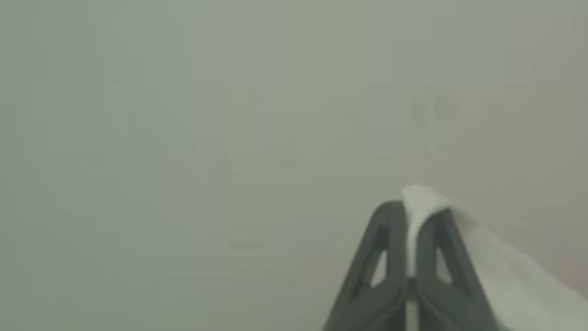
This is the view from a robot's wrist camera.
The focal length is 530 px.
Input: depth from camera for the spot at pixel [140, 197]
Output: 35.3 cm
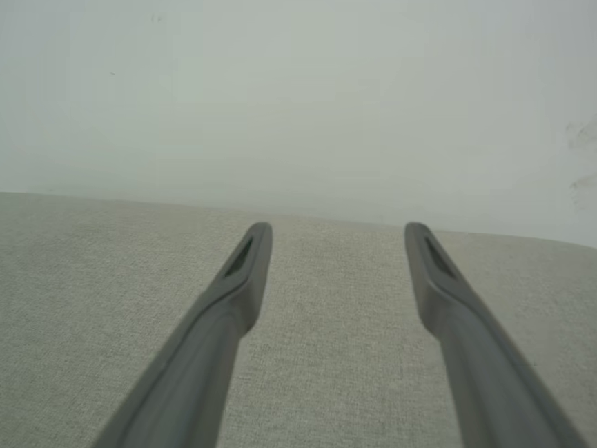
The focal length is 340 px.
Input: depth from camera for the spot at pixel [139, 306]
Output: 31.8 cm
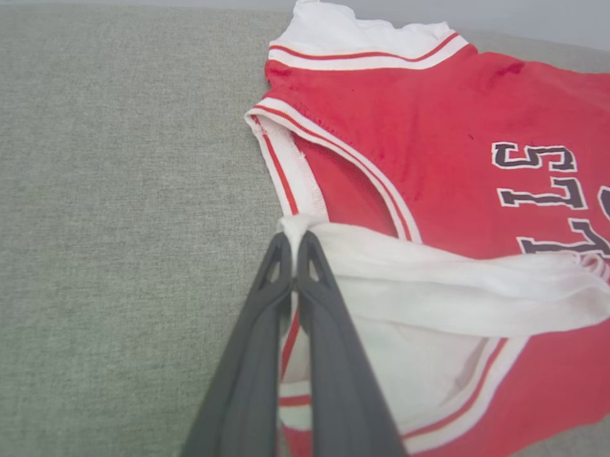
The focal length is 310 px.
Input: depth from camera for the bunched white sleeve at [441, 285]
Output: 13.5 cm
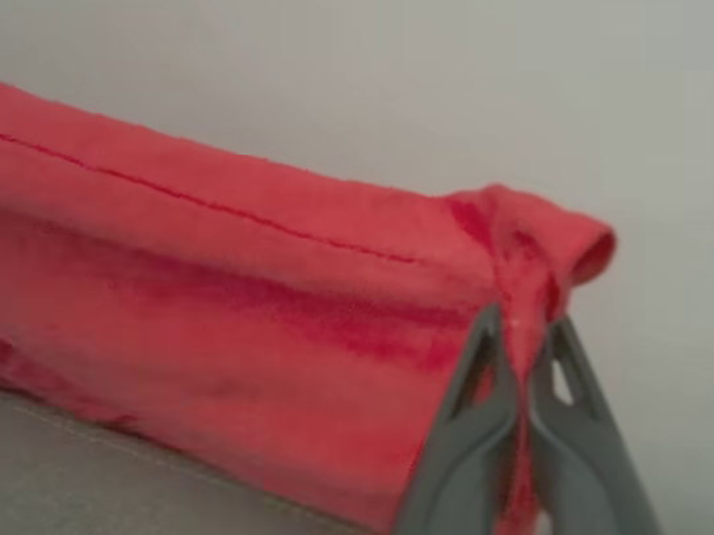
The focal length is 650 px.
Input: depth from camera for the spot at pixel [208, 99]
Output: 34.9 cm
